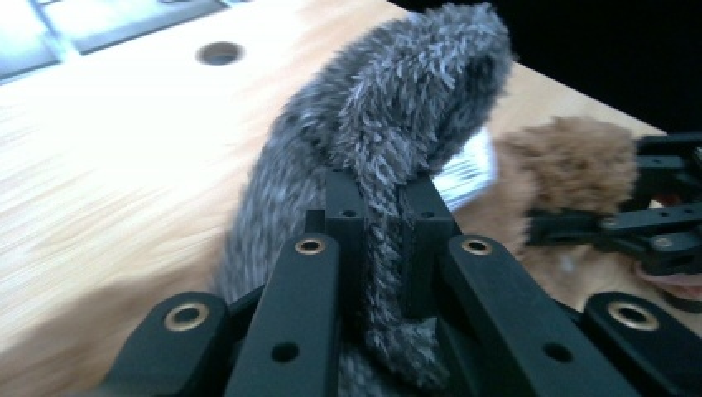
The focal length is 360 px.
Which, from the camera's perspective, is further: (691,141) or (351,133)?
(691,141)

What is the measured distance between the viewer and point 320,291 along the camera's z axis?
0.209 ft

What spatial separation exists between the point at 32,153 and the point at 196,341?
34.4 cm

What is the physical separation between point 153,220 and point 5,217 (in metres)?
0.103

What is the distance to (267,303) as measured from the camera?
0.198ft

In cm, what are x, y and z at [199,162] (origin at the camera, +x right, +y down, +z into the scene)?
(-12.6, -3.0, 29.8)

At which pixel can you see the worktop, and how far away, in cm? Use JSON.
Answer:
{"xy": [125, 166], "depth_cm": 29.2}

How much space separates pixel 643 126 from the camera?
36.5 cm

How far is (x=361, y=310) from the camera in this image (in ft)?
0.298

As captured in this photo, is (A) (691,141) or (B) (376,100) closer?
(B) (376,100)

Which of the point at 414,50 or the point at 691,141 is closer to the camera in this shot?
the point at 414,50

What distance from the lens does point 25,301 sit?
0.219 meters

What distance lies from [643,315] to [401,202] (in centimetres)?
5.3

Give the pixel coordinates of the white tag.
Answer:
(469, 169)

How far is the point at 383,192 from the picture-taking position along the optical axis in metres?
0.095

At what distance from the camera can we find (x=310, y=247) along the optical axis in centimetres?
7.9

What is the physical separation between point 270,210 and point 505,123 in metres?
0.307

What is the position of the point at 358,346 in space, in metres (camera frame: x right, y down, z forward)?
(0.002, 0.037, 0.090)

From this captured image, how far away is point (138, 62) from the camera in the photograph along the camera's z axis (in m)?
0.385
